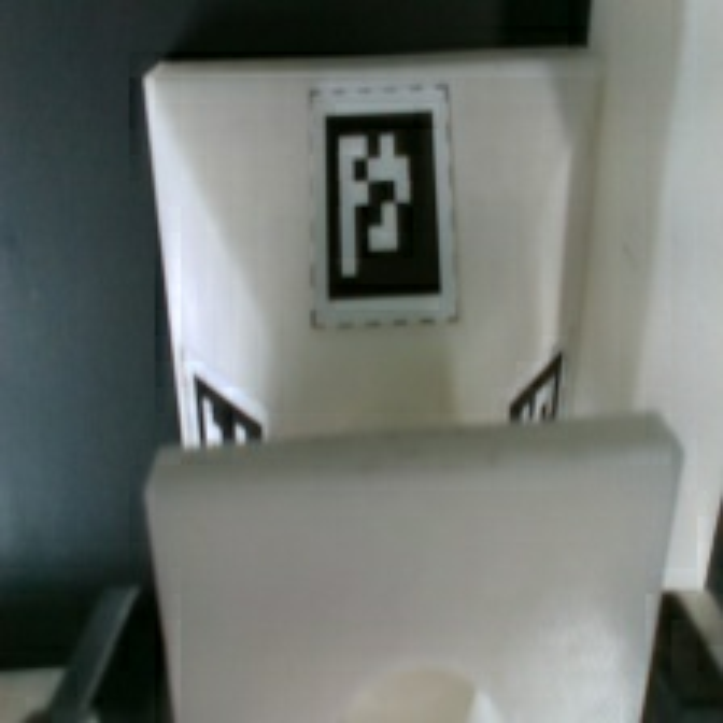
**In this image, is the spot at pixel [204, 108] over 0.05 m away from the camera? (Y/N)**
Y

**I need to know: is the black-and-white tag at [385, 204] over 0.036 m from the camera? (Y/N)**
Y

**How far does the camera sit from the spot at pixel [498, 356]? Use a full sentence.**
The depth of the spot at pixel [498, 356] is 0.082 m.

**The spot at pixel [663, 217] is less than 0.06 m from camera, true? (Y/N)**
N

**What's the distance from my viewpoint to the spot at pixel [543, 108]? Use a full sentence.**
The spot at pixel [543, 108] appears at a camera distance of 0.093 m.

